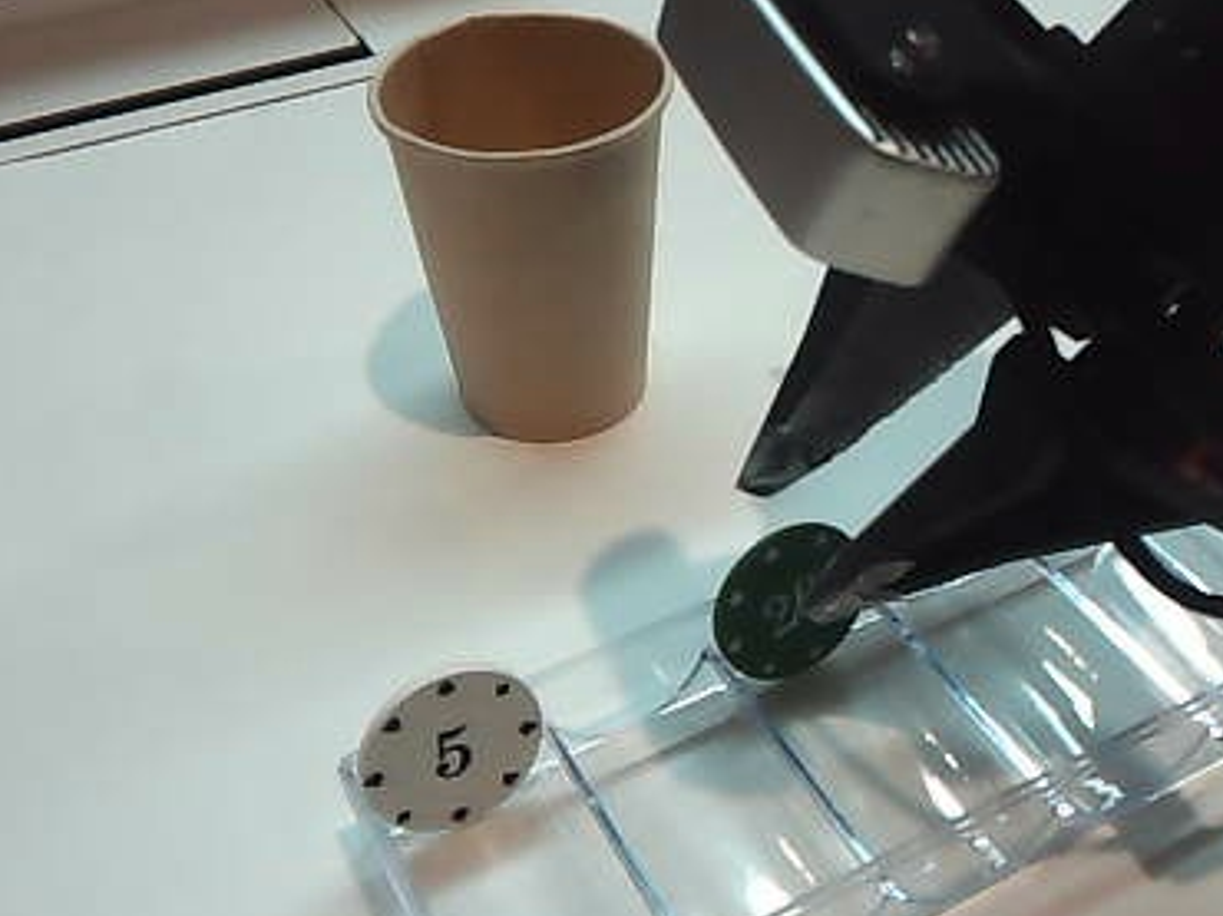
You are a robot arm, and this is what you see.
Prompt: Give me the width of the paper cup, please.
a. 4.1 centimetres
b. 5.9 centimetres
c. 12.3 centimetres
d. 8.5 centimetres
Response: b.

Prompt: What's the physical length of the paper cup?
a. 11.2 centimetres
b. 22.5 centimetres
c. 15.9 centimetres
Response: a.

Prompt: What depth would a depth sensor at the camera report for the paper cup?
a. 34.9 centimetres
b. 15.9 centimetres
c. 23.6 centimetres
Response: a.

